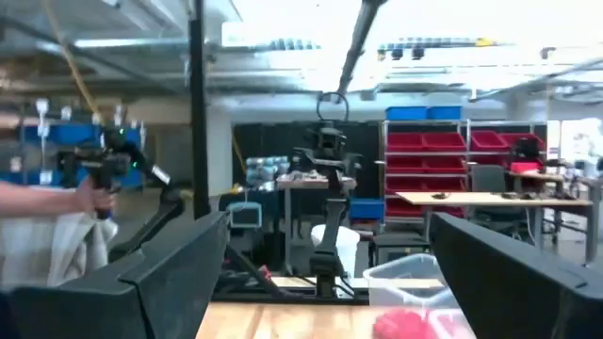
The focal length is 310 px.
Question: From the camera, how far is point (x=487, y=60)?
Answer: 4.70 m

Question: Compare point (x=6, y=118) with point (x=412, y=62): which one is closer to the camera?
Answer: Point (x=6, y=118)

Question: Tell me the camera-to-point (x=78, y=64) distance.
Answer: 4.18 m

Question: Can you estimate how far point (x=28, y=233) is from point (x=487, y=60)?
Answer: 5.64 m

